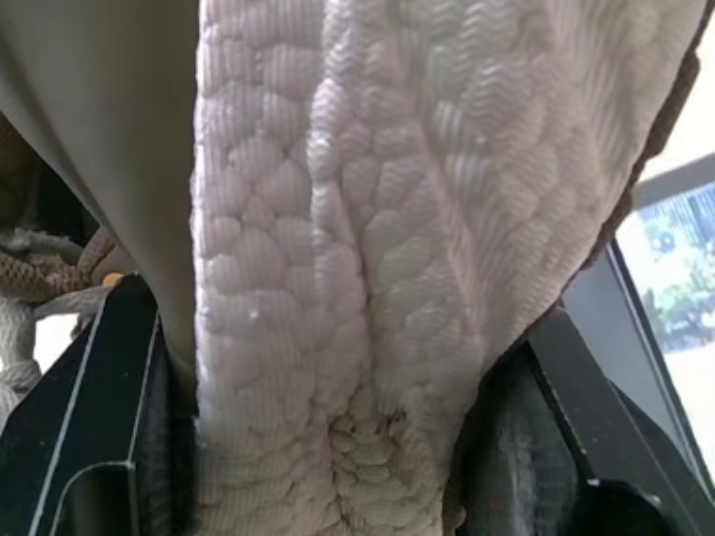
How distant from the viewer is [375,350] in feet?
0.222

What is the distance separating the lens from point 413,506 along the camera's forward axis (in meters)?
0.084

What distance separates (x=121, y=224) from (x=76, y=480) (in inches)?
0.94

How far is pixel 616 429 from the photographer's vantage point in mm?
66

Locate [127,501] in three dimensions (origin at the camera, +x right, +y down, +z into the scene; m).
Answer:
(-0.019, 0.020, 0.060)

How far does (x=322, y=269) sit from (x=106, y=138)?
0.023 meters

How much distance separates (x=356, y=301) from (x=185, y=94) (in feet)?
0.076

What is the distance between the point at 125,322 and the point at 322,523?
0.106ft

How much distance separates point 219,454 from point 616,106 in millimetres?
47

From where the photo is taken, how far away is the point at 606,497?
6.3cm

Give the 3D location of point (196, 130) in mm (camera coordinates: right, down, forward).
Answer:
(-13, -11, 59)

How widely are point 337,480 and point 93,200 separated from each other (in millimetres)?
39

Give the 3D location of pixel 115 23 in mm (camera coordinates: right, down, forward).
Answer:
(-21, -21, 61)

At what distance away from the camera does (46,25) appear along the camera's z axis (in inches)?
2.41

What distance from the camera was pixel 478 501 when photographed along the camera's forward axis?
0.267ft

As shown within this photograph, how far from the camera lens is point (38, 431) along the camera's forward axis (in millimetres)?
61

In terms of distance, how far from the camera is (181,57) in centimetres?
6.2

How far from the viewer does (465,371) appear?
0.070 m
